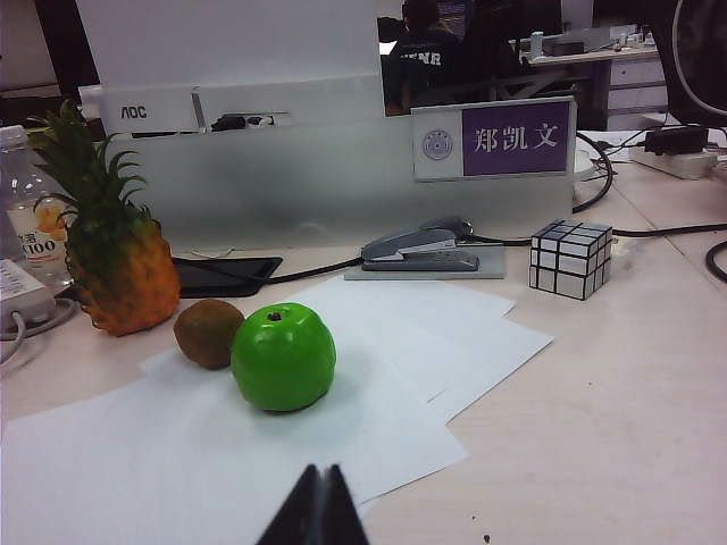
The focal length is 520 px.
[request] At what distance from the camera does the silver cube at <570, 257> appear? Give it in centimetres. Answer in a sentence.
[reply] The distance between the lens and the silver cube at <570, 257> is 49.2 centimetres.
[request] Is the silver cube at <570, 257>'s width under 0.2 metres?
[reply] Yes
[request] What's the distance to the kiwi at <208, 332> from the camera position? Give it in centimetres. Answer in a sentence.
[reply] The depth of the kiwi at <208, 332> is 44.0 centimetres.
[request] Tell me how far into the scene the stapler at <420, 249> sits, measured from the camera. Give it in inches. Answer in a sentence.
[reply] Along the camera's viewing axis, the stapler at <420, 249> is 23.3 inches out.
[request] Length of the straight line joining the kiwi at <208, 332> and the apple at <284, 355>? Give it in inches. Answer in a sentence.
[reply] Going straight from the kiwi at <208, 332> to the apple at <284, 355> covers 4.2 inches.
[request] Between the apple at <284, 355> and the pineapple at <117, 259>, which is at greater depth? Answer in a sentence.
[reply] Looking at the apple at <284, 355> and the pineapple at <117, 259>, the one further back is the pineapple.
